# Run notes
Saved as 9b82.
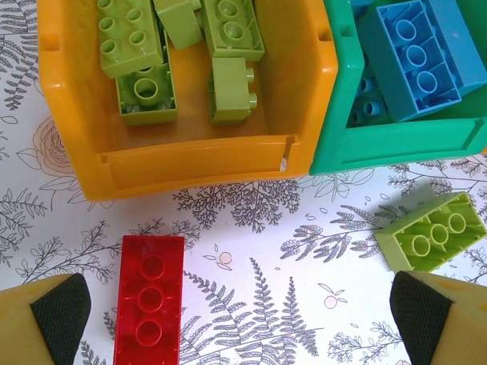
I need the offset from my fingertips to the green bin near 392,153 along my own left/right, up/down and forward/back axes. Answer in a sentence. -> 4 in right, 0 in up and 4 in forward to get there.
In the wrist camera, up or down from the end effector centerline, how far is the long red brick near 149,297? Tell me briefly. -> Around 2 in down, I think.
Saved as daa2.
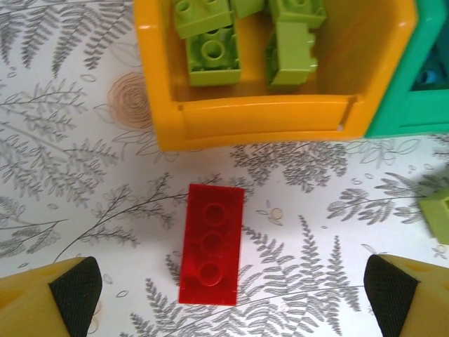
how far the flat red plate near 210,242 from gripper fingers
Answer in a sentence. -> The fingertips are 2 in from the flat red plate near 210,242.
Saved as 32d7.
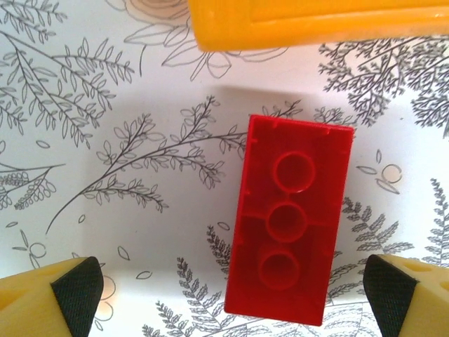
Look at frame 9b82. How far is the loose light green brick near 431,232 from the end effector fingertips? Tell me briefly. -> 6 in away.
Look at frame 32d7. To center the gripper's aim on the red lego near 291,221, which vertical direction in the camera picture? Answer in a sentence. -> Nudge it up.
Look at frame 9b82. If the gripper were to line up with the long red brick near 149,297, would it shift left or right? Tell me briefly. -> My answer: left.
